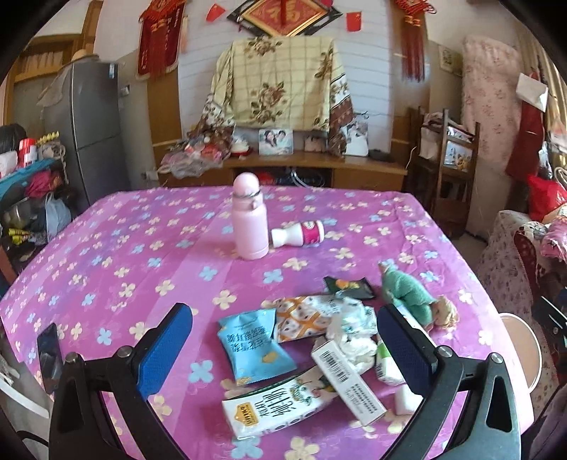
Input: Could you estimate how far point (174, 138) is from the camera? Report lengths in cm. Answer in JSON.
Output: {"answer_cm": 154.7}
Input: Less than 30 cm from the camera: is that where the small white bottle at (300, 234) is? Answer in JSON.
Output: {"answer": false}
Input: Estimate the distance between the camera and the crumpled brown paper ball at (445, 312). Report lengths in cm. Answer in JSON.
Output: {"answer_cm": 25.0}
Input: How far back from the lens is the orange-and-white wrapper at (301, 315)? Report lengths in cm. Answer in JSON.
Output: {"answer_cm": 28.9}
